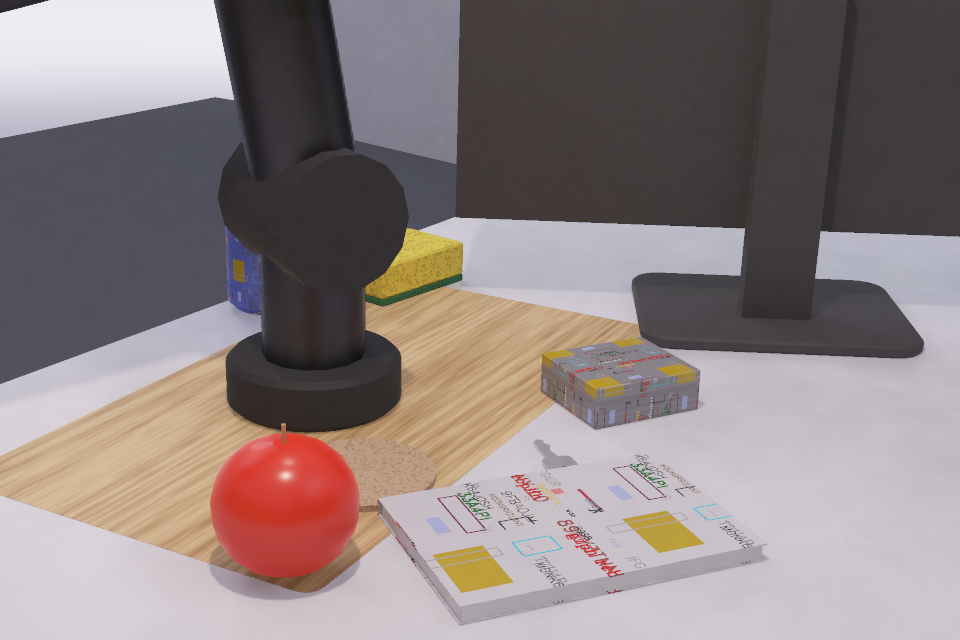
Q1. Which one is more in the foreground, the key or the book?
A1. book

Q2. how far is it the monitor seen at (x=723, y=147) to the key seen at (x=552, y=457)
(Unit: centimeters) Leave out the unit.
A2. 34.7

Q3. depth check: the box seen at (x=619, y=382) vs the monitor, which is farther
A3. monitor

